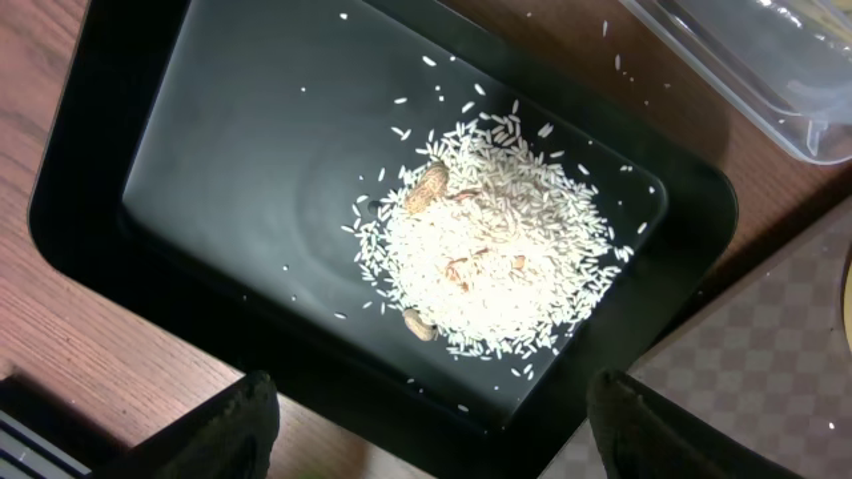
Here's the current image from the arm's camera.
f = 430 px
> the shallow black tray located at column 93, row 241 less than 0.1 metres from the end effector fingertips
No
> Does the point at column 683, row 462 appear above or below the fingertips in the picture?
Below
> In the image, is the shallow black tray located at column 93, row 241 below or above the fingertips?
Above
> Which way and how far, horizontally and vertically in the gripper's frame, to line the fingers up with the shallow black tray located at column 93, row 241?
0.174 metres to the left, 0.026 metres down
